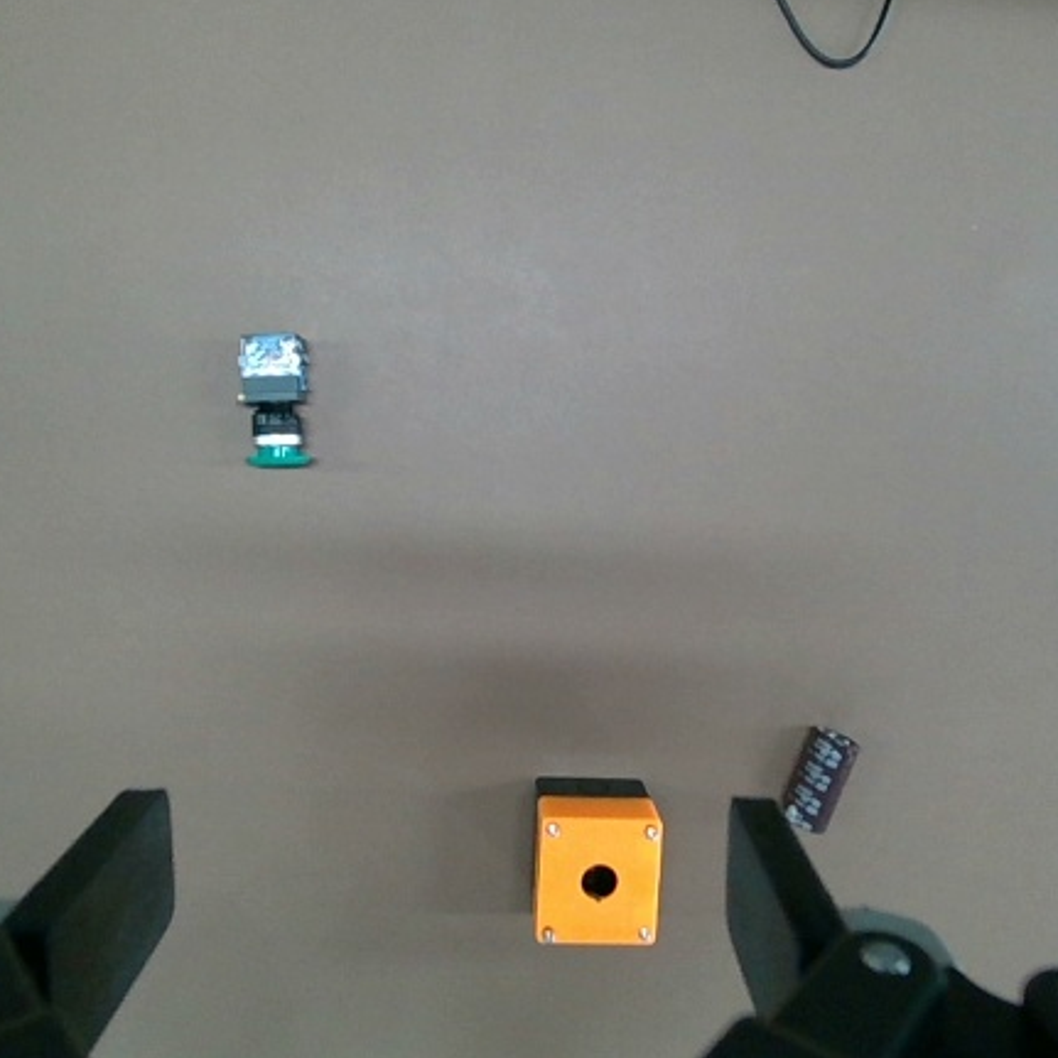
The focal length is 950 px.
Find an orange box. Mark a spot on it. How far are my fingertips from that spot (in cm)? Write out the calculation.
Where the fingertips would meet: at (459, 821), depth: about 16.4 cm
Orange box: at (600, 826), depth: about 56.1 cm
Ahead = object depth - fingertip depth = 56.1 - 16.4 = 39.7 cm
Right of the fingertips: about 5.7 cm
Down from the fingertips: about 14.8 cm
Straight-line distance = sqrt(ahead^2 + right^2 + down^2) = sqrt(39.7^2 + 5.7^2 + 14.8^2) = 42.8 cm
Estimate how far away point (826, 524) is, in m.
0.615
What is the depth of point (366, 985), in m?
0.626
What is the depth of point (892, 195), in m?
0.599
